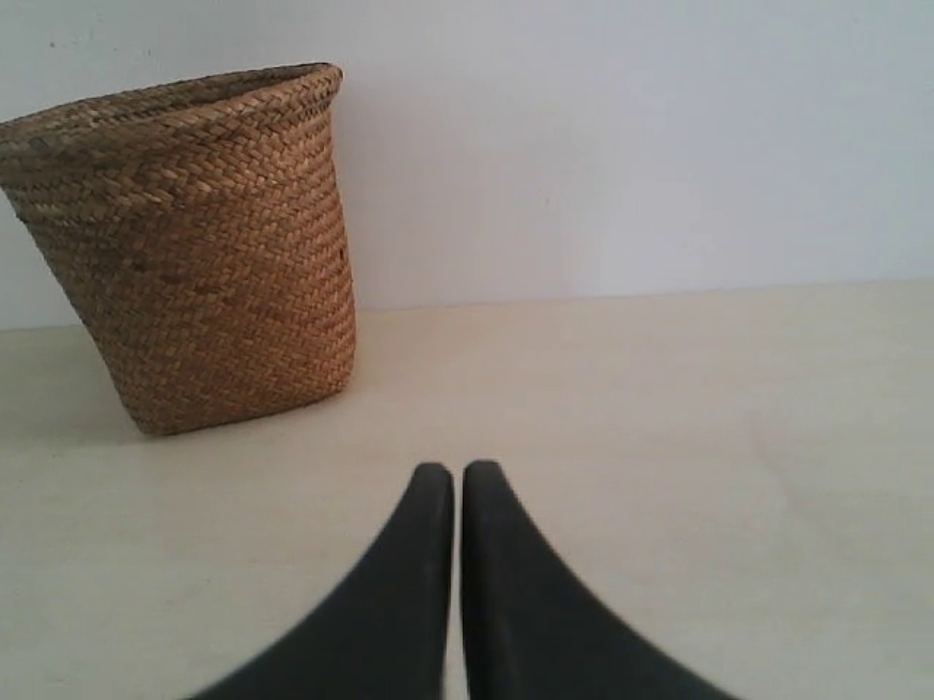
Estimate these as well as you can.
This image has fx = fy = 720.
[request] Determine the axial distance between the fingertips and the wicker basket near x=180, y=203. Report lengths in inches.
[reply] 13.8 in
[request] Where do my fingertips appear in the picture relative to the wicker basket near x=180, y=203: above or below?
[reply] below
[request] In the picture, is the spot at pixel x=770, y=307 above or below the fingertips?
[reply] above
